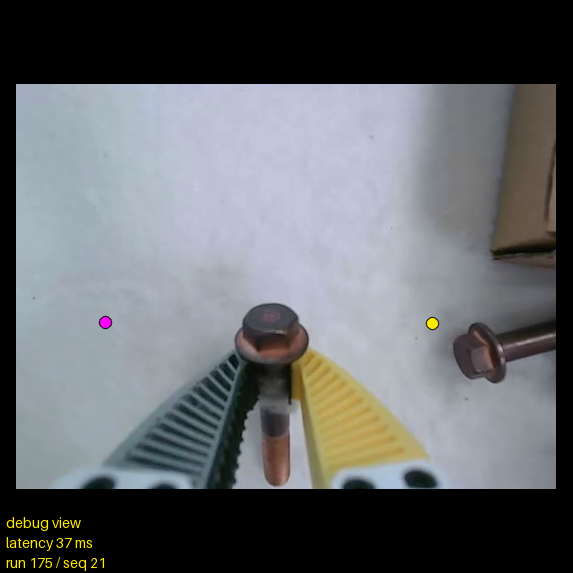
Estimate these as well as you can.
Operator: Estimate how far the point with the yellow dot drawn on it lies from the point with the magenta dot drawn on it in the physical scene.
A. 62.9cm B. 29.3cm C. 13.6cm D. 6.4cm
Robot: C.
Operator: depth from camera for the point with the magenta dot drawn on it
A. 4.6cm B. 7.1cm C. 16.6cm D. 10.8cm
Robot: C.
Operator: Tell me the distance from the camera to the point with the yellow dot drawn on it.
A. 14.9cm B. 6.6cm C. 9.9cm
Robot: A.
